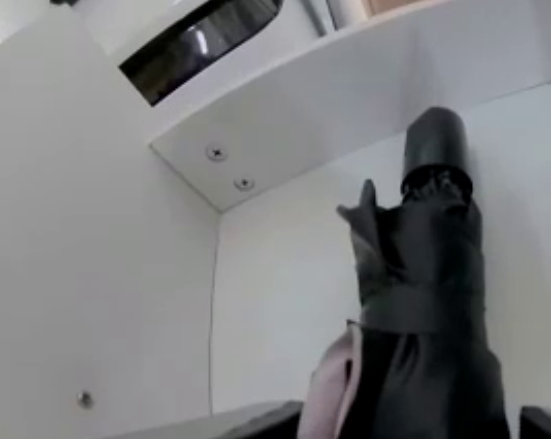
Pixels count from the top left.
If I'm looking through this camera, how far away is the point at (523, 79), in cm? 16.4 cm
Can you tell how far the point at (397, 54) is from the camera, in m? 0.175 m
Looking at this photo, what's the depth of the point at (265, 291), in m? 0.204 m
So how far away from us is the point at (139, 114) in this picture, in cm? 23.6 cm
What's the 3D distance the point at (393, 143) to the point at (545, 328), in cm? 15.8 cm
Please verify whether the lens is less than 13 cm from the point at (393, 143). No
